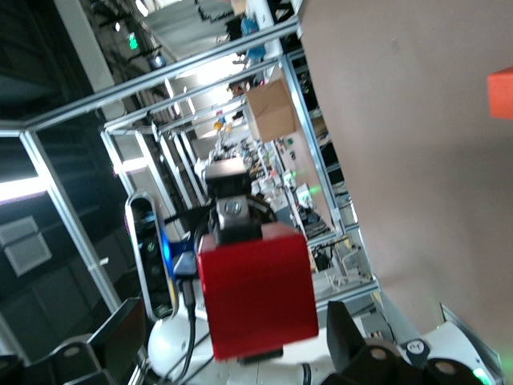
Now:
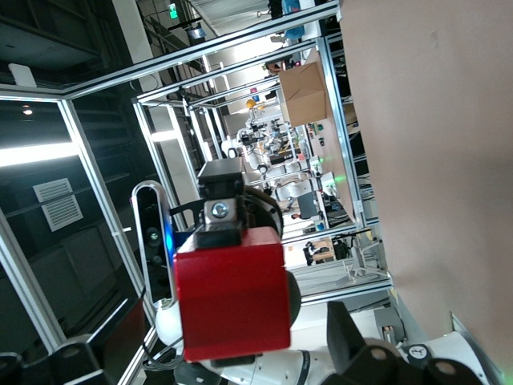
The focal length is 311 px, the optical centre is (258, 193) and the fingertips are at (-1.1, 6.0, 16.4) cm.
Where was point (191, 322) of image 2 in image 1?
[220, 313]
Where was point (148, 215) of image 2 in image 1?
[144, 226]
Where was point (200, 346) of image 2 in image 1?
[229, 341]
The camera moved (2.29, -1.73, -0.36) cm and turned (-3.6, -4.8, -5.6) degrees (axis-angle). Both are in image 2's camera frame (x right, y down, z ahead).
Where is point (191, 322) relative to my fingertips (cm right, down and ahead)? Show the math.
Match in image 1: (220, 313)
Lens distortion: small
With the camera's turn undone = (220, 313) rotated by (3.6, 4.8, 5.6) degrees = (237, 287)
Shift in x = 237 - 191 = 46 px
Pixels from centre = 237 - 258 = -21 px
Depth = (focal length * move right - pixels from centre * move ahead) / shift = (311 * 2.29 - (-21) * (-0.36)) / 46 = (712.19 - 7.56) / 46 = 704.63 / 46 = 15.3 cm
Right of the camera = (x - centre x) * depth / focal length = (191 - 258) * 15.3 / 311 = -3.3 cm
Down from the camera = (y - centre y) * depth / focal length = (322 - 193) * 15.3 / 311 = 6.3 cm
Offset = (right, down, depth) - fingertips = (-3.3, 6.3, 15.3) - (-1.1, 6.0, 16.4) = (-2.2, 0.3, -1.1) cm
Between the fingers? maybe
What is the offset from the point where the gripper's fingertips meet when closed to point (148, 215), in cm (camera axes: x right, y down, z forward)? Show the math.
Match in image 1: (144, 226)
Lens distortion: small
With the camera's turn undone = (144, 226) rotated by (3.6, 4.8, 5.6) degrees = (171, 196)
Shift in x = 171 - 148 = 23 px
Pixels from centre = 171 - 258 = -87 px
Depth = (focal length * move right - pixels from centre * move ahead) / shift = (311 * 2.29 - (-87) * (-0.36)) / 23 = (712.19 - 31.32) / 23 = 680.87 / 23 = 29.6 cm
Right of the camera = (x - centre x) * depth / focal length = (148 - 258) * 29.6 / 311 = -10.5 cm
Down from the camera = (y - centre y) * depth / focal length = (215 - 193) * 29.6 / 311 = 2.1 cm
Offset = (right, down, depth) - fingertips = (-10.5, 2.1, 29.6) - (-1.1, 6.0, 16.4) = (-9.4, -3.9, 13.2) cm
Between the fingers? no
